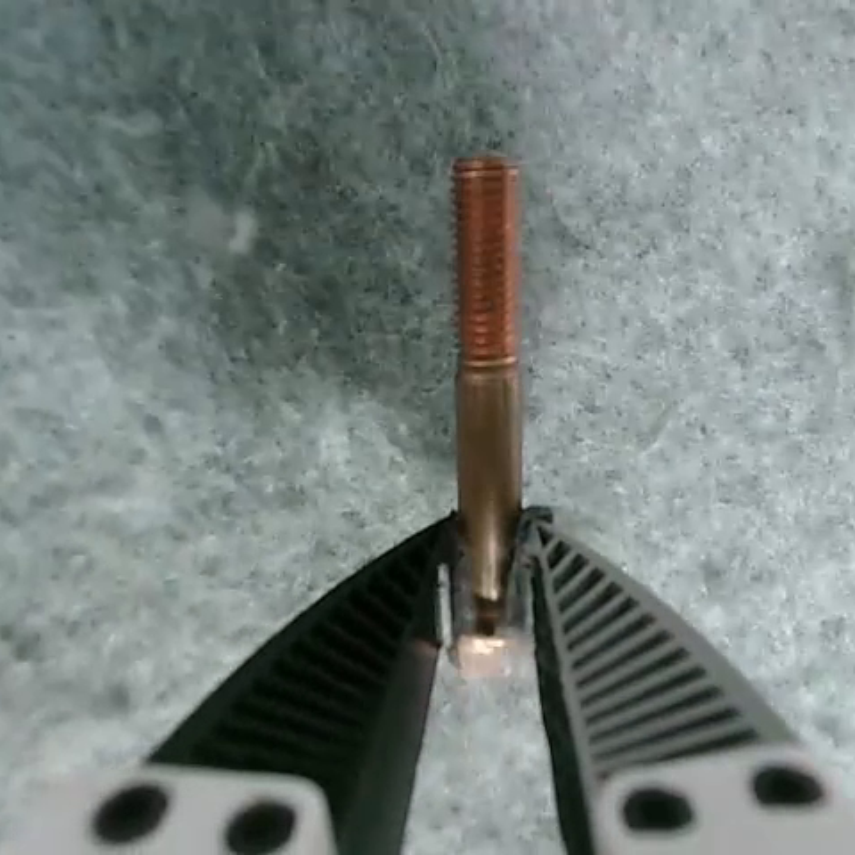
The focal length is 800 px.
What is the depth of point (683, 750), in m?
0.082
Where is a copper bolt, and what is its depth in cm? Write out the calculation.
Pixel: (487, 205)
Edge pixels: (485, 157), (491, 631)
Size in pixels = sqrt((491 - 485)^2 + (631 - 157)^2) = 474 px
Actual size: about 7.1 cm
Distance = focal length * actual size / size in pixels = 800 * 7.1 / 474 = 12.0 cm
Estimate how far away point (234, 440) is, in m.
0.131
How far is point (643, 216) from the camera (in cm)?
15.7
